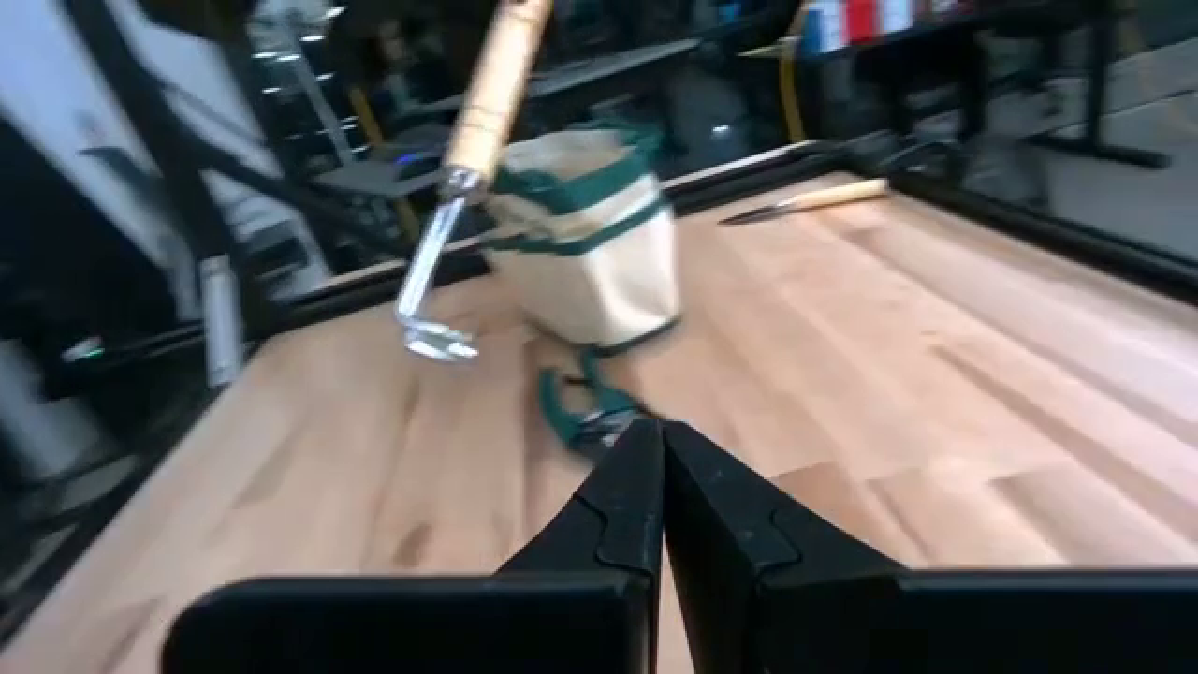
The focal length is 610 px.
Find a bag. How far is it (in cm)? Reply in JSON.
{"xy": [581, 242], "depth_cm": 41.8}
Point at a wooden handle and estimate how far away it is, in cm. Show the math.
Position in the image: (517, 27)
Opposite edges: (473, 76), (523, 93)
Apparent size = sqrt((523 - 473)^2 + (93 - 76)^2) = 53 px
Real size: about 1.9 cm
Depth = focal length * real size / apparent size = 610 * 1.9 / 53 = 21.9 cm
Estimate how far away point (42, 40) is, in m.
2.366
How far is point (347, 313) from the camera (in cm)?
73.6
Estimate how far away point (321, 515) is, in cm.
38.9
